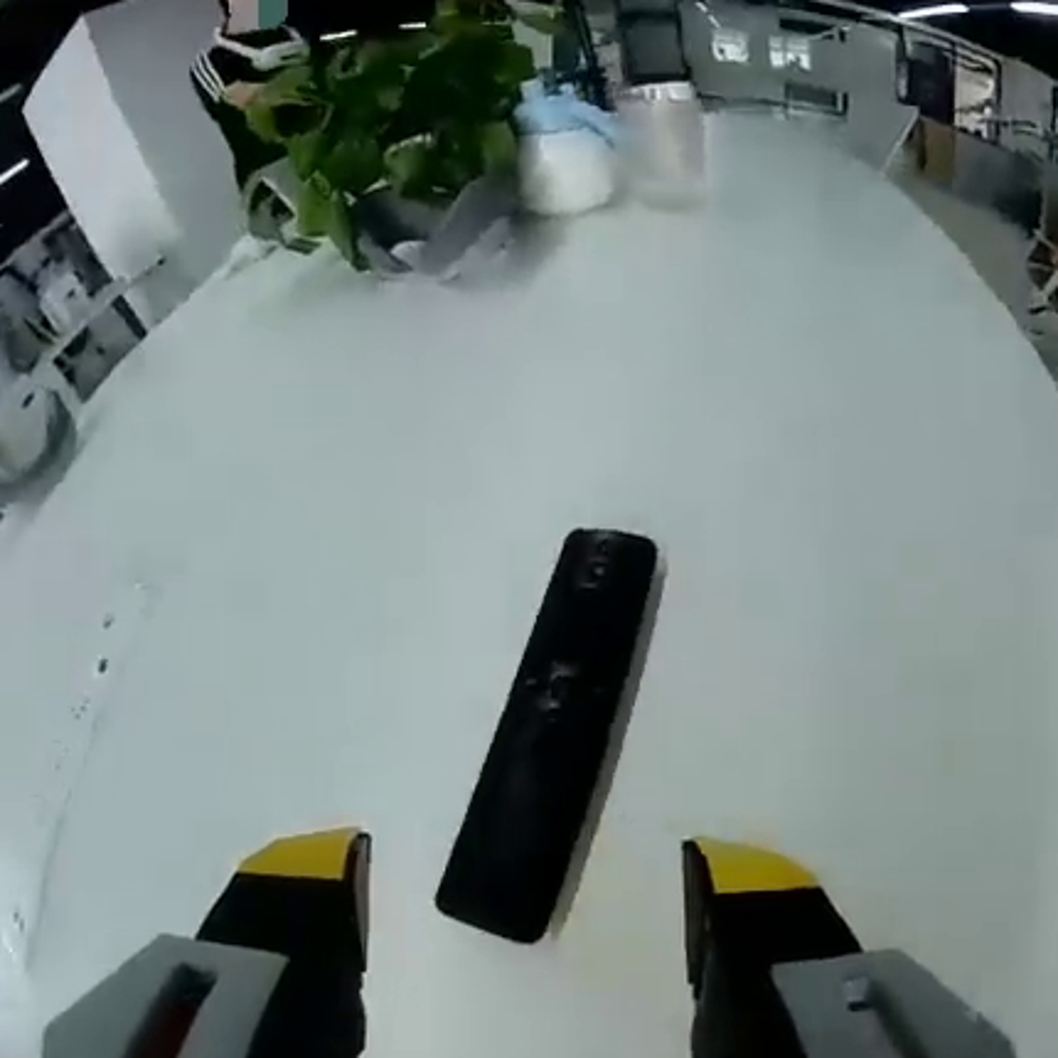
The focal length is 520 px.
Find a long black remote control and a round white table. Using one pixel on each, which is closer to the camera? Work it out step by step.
Long black remote control: pixel (549, 731), depth ~ 17.1 cm
Round white table: pixel (825, 490), depth ~ 19.9 cm
Depths: 17.1 < 19.9
Closer to the camera: long black remote control
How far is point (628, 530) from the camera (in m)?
0.21
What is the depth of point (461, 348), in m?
0.30
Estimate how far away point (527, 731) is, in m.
0.17
